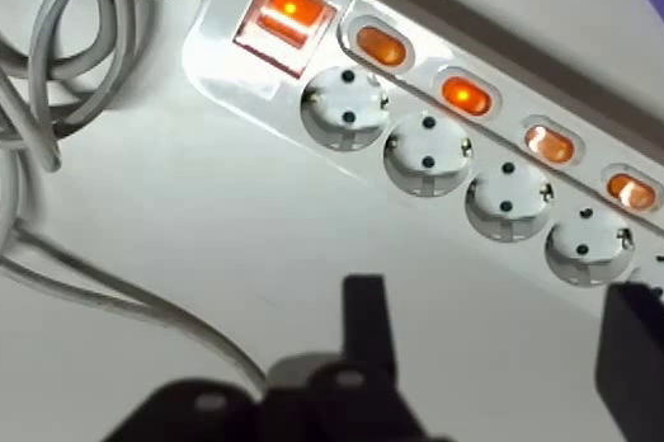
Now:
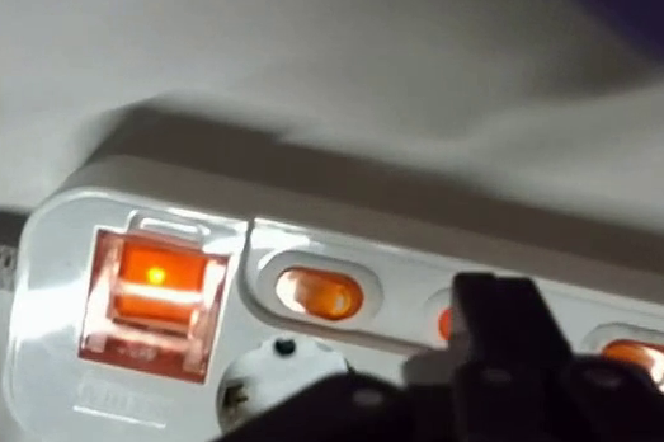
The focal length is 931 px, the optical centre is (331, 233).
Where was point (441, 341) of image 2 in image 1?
[442, 97]
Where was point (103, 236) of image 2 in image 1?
out of view
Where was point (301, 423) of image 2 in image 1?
on the gripper
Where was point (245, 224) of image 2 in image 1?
out of view
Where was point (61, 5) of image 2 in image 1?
out of view
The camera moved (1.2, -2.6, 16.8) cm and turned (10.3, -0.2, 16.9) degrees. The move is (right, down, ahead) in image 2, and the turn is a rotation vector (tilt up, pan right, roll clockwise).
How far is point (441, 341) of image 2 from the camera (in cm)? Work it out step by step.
In image 1: (442, 97)
Lens distortion: small
Corrected for the turn = (442, 97) rotated by (-10.3, 0.2, -16.9) degrees = (424, 236)
Parallax in y = 236 − 341 = -105 px
Pixels from centre = 236 − 233 = 3 px
Depth = (focal length × move down − pixels from centre × move ahead) / parallax = (931 × (-2.6) − 3 × 16.8) / (-105) = (-2420.6 − 50.4) / (-105) = -2471 / (-105) = 23.5 cm
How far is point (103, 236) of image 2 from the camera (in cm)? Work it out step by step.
In image 1: out of view, so can't triangulate
Estimated depth ≈ 22.7 cm
